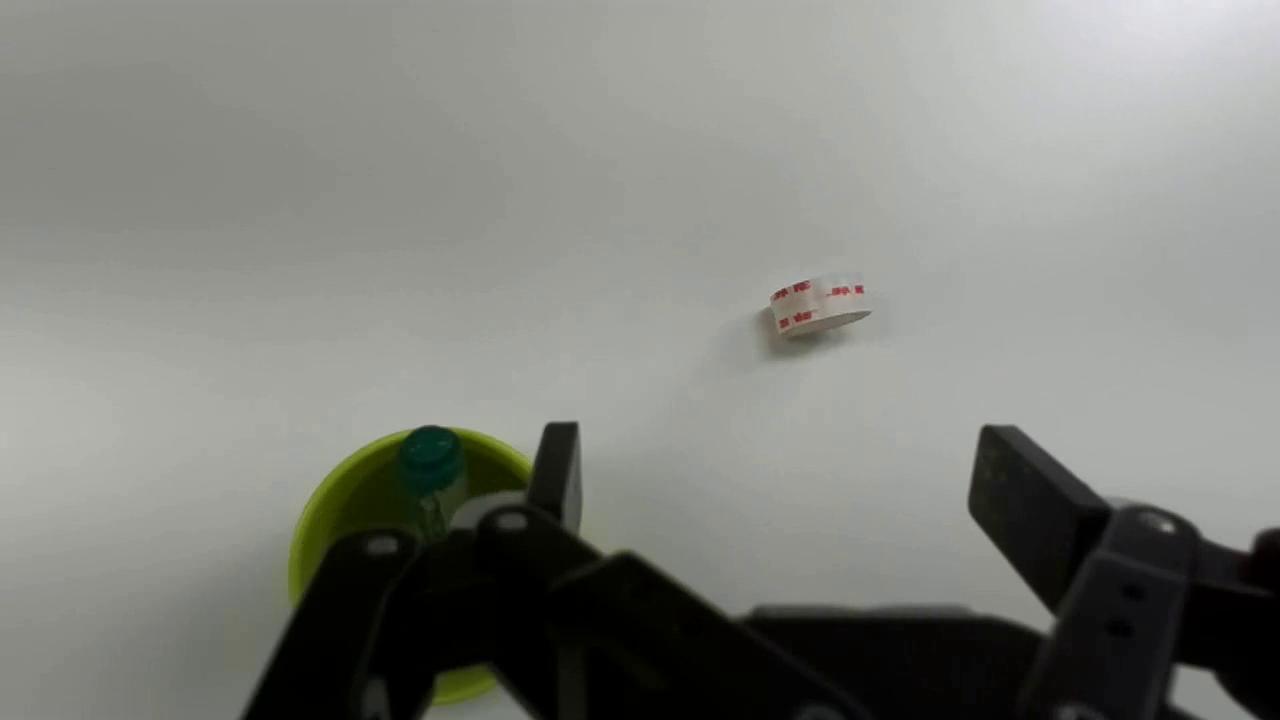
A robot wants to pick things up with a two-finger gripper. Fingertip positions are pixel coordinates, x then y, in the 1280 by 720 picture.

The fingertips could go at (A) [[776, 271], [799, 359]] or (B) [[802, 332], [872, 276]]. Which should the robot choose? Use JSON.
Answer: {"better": "A", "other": "finger_hits_object"}

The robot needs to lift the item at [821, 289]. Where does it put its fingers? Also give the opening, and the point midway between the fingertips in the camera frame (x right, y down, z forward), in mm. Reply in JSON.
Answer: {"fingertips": [[793, 270], [816, 352]], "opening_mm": 41, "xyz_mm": [77, -25, 351]}

